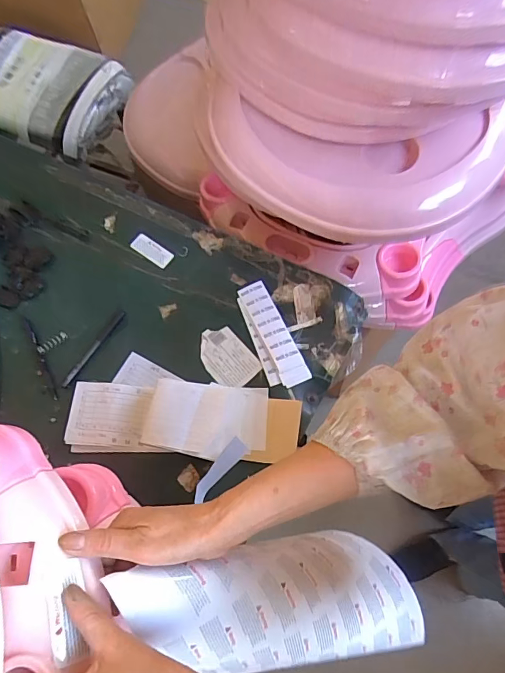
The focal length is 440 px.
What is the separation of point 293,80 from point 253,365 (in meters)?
0.34

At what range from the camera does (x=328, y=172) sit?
0.62m

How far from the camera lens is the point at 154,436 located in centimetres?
54.8

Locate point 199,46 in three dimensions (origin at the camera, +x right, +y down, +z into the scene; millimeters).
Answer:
(-108, -572, 1056)

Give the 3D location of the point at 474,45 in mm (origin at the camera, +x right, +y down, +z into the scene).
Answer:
(213, -264, 478)

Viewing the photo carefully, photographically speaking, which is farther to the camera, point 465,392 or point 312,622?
point 312,622

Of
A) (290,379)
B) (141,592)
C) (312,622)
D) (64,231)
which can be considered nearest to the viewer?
(141,592)

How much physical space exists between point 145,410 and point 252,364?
0.16 metres

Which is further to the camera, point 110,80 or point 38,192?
point 110,80

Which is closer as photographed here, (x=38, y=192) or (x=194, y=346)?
(x=194, y=346)

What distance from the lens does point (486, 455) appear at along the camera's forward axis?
0.34 meters

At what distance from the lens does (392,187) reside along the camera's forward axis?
59.3 cm

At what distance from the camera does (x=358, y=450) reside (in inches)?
13.30

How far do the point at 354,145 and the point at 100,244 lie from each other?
1.281ft

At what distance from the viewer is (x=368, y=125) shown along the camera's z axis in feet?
1.92

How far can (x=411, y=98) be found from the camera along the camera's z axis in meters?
0.54

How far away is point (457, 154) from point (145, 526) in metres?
0.57

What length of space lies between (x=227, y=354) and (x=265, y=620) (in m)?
0.36

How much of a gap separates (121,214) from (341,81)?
0.37 metres

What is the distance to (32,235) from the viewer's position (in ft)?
2.40

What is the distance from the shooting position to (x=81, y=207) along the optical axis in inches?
29.26

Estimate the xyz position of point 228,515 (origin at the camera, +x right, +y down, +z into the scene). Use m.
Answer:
(-0.018, 0.148, 0.332)

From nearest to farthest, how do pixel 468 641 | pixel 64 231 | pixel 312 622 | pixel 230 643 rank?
pixel 230 643, pixel 312 622, pixel 64 231, pixel 468 641
